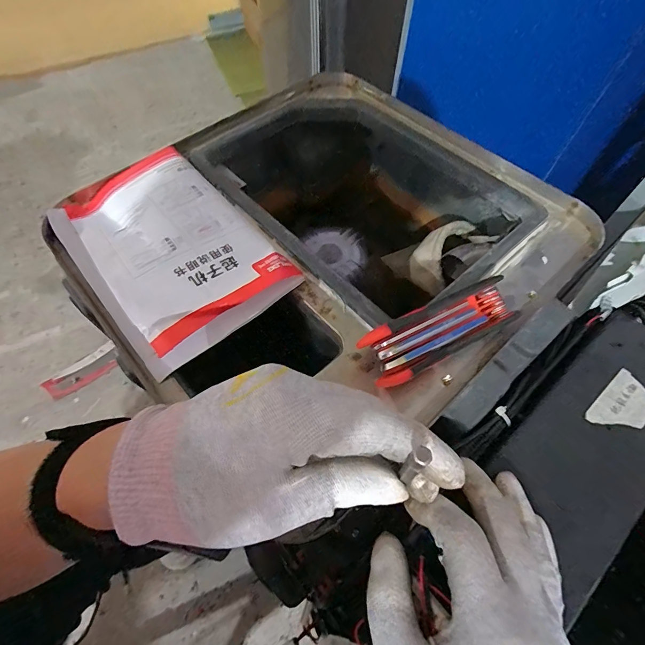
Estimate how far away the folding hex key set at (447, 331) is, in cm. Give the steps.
Edge pixels: (357, 348), (503, 276)
True size ≈ 11.7 cm
Apparent size = √((503 - 357)² + (348 - 276)²) = 163 px
Focal length ≈ 370 px
Distance = focal length × true size / apparent size = 370 × 11.7 / 163 = 26.6 cm
